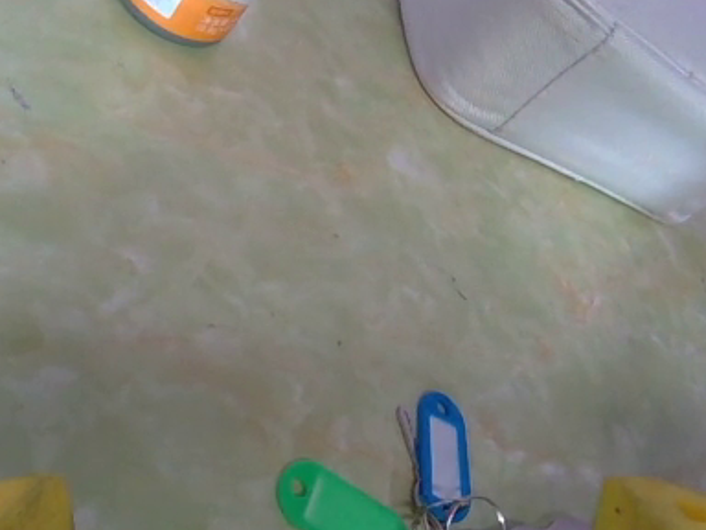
Input: From the camera, how far is pixel (556, 354)? Measure in cm.
Output: 34.2
Input: Find the distance between pixel (78, 420) and the camera. Measure in cm.
Output: 19.1
Input: How far back from the lens is pixel (635, 172)? Measure in cm.
Output: 43.4
Input: Kindly provide the distance between pixel (528, 229) and pixel (296, 256). Measure in cm.
Output: 15.9
Input: quick q: pixel (528, 229) farther from cam than pixel (8, 170)? (yes/no)
Output: yes
Input: Give the depth of pixel (0, 512) relative to the camera. Measure in cm.
Output: 7.7
